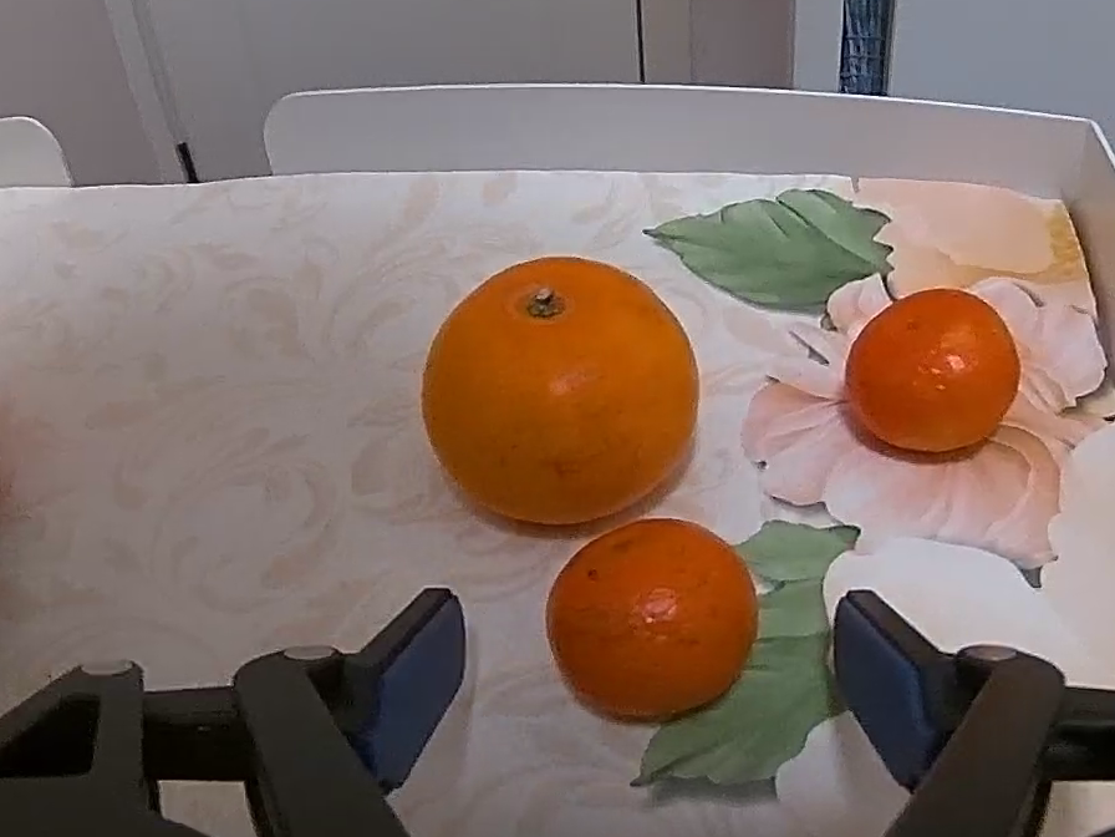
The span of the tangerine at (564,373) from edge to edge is 5.7 centimeters.
